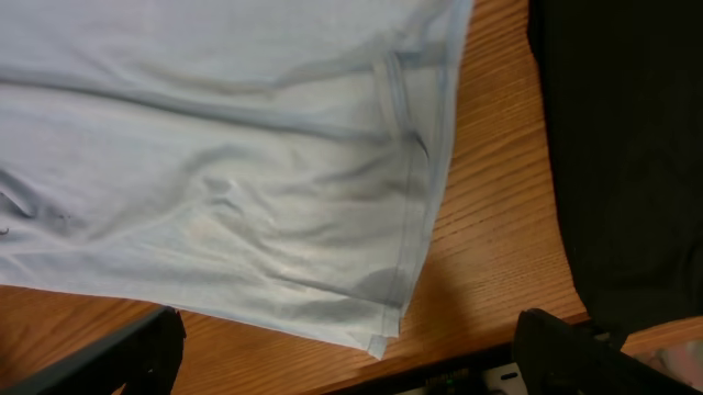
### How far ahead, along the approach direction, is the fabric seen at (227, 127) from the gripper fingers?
Approximately 21.9cm

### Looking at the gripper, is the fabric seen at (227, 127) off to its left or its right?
Left

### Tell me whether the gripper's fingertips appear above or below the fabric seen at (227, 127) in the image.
Below

